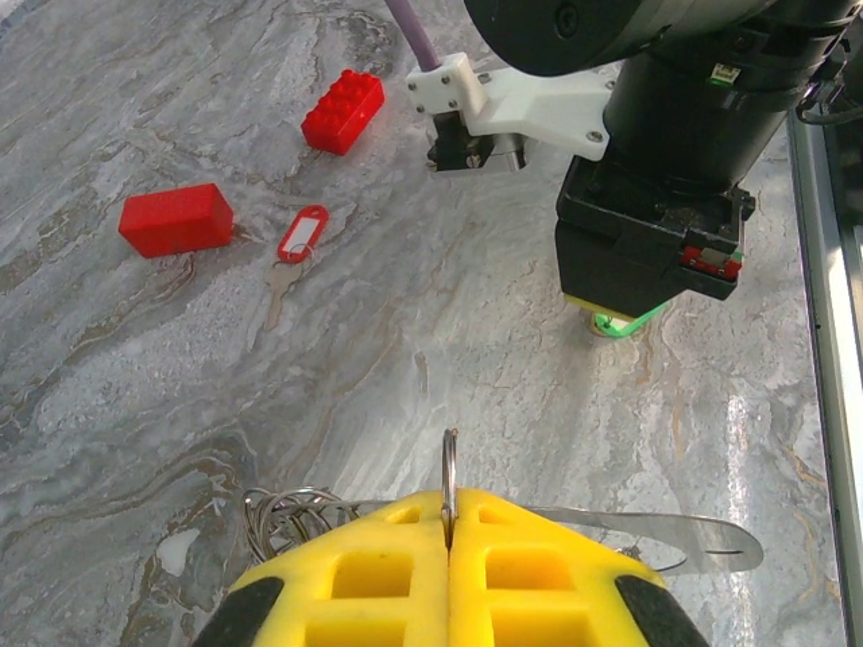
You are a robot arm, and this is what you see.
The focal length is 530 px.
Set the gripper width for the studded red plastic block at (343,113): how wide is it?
Roughly 35 millimeters.
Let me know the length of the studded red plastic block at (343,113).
Approximately 66 millimeters.
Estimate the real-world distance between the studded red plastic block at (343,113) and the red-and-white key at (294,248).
The distance is about 108 millimeters.
